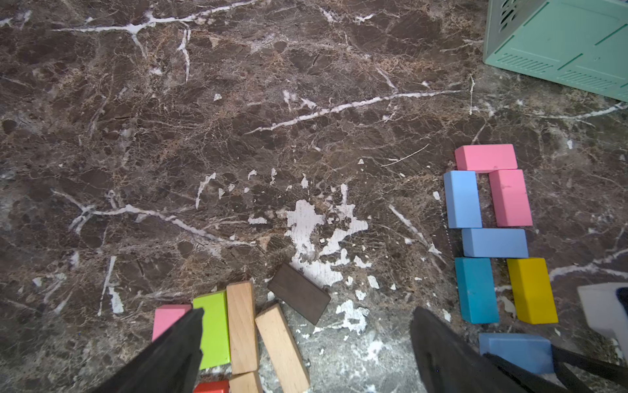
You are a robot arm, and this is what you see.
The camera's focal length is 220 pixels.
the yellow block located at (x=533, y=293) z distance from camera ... 23.0 centimetres
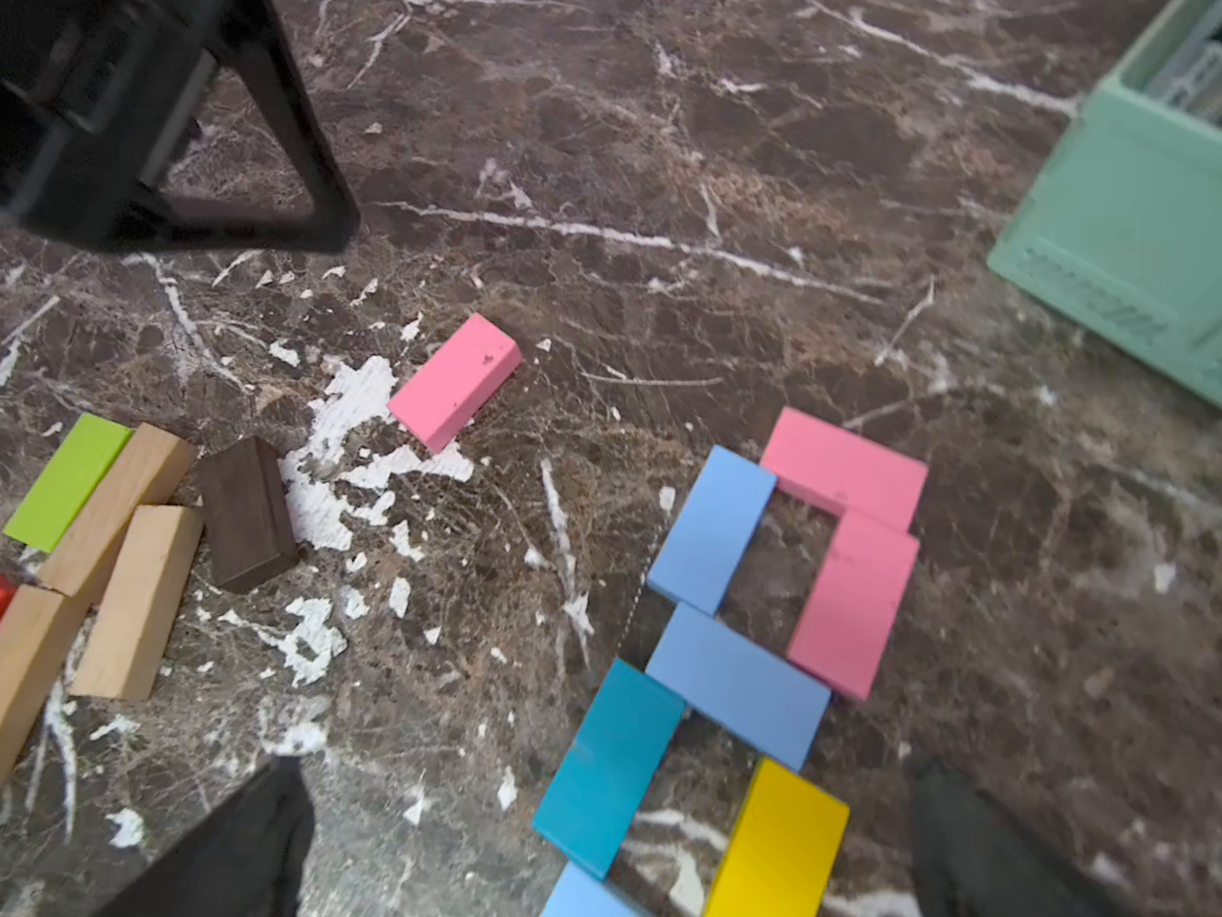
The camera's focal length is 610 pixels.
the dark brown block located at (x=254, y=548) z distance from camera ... 26.2 centimetres
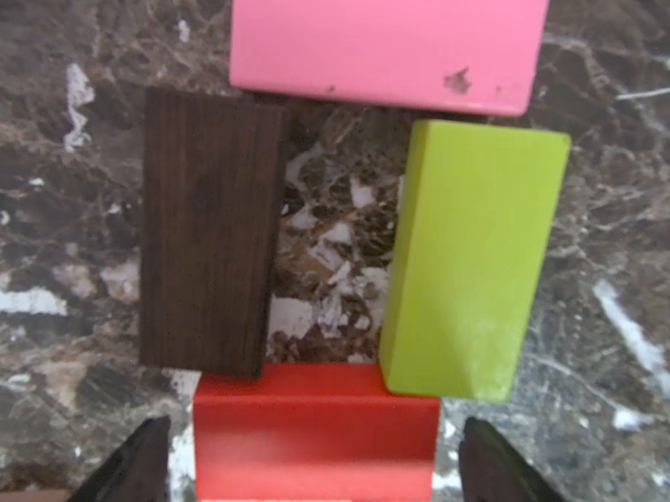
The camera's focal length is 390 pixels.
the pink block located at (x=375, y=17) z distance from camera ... 7.5 centimetres
